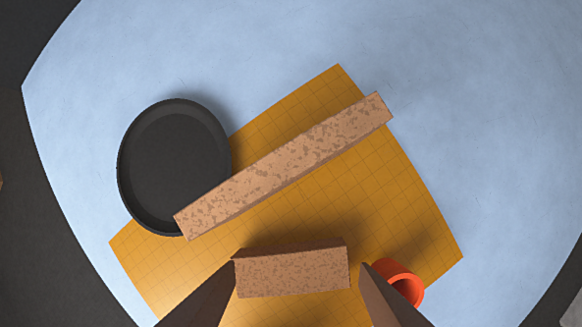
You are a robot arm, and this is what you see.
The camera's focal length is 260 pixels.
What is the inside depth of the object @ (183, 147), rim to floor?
0.9 centimeters
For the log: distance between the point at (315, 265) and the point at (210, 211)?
10.7 centimeters
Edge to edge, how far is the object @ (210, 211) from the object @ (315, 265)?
3.0 centimeters
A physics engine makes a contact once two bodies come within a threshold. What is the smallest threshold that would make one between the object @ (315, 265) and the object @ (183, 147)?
3.9 centimeters
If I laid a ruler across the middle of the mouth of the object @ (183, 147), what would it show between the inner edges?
13.4 centimeters
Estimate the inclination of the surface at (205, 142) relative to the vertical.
90 deg
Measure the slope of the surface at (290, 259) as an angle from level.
0 deg
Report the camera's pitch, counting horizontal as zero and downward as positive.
85 deg
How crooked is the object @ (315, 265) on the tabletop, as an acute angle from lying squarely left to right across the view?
8 deg
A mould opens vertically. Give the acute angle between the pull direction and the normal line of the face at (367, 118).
0 deg
